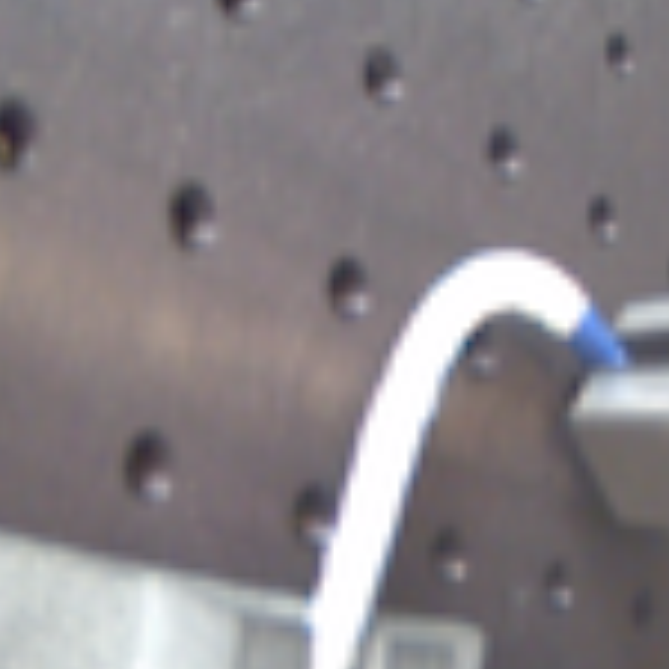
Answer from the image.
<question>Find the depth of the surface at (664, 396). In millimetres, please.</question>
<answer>121 millimetres</answer>
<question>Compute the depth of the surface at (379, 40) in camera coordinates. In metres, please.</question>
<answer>0.134 metres</answer>
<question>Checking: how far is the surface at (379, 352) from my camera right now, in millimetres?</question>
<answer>133 millimetres</answer>
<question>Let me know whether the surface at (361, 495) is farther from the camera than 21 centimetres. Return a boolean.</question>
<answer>false</answer>
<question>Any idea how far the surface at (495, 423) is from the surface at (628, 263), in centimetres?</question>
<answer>3.9 centimetres</answer>
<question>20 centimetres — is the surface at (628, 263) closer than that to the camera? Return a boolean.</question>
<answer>true</answer>
